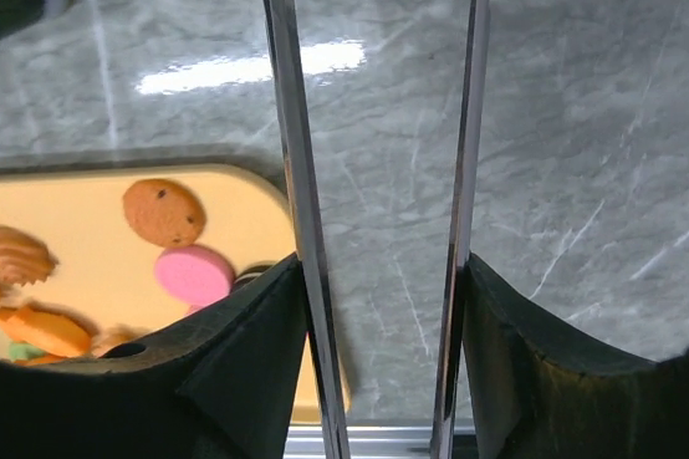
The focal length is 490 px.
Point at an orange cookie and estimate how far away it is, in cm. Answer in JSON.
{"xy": [163, 213], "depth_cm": 24.7}
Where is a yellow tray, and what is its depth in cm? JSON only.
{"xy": [102, 279], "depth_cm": 29.5}
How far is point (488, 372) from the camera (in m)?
0.09
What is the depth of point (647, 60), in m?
0.19
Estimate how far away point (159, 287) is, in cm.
29.5
